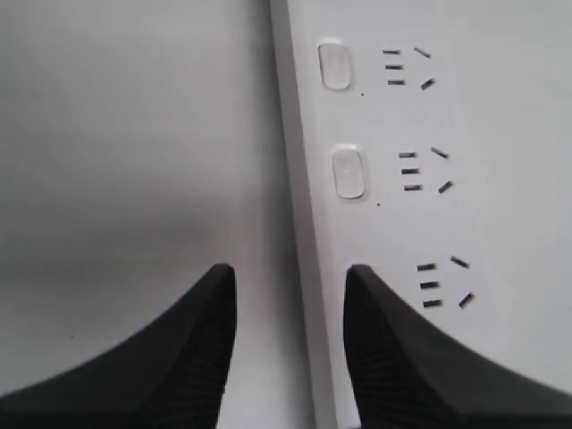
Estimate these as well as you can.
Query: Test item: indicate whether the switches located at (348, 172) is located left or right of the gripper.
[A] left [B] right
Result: B
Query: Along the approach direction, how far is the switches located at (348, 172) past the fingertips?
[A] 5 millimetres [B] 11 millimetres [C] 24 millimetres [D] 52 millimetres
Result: D
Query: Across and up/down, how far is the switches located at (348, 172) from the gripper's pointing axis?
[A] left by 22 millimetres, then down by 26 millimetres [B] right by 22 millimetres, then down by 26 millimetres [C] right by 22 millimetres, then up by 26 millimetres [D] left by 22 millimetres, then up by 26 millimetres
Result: C
